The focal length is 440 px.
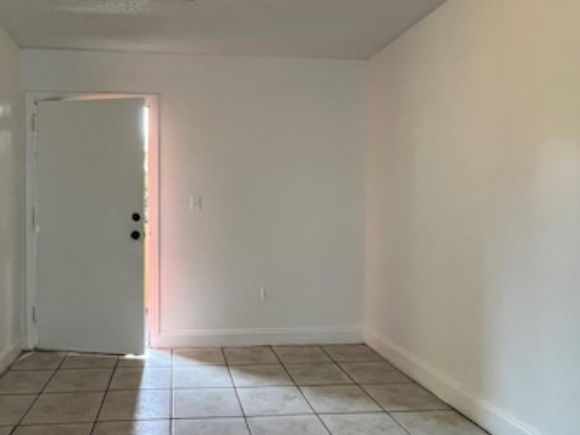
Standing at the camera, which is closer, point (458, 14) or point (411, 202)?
point (458, 14)

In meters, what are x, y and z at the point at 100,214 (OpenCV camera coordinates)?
(-1.43, -0.02, 3.09)

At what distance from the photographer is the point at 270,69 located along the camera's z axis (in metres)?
3.45

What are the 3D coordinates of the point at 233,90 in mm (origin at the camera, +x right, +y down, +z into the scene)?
(-467, -994, 3383)

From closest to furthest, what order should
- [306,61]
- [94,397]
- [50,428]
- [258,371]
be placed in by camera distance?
1. [50,428]
2. [94,397]
3. [258,371]
4. [306,61]

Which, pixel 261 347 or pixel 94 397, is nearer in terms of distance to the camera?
pixel 94 397

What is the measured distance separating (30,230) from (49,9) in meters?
1.59

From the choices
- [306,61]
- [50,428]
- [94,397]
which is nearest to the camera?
[50,428]

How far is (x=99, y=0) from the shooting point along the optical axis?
7.55ft

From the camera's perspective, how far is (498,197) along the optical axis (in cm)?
231

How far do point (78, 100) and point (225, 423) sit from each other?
244 cm

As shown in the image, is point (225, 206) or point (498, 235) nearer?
point (498, 235)

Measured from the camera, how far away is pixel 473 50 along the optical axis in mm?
2463

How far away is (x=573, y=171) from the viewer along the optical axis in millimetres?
1935

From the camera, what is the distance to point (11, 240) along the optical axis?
2813mm

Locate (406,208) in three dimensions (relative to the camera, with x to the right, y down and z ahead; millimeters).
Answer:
(728, -67, 3107)

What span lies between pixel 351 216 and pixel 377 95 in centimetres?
95

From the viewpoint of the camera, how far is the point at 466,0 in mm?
2487

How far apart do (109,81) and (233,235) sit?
1.52m

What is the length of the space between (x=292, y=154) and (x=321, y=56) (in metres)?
0.79

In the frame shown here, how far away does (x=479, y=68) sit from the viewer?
2431mm

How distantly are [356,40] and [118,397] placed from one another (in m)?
2.81

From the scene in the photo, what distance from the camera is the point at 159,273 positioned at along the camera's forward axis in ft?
10.7
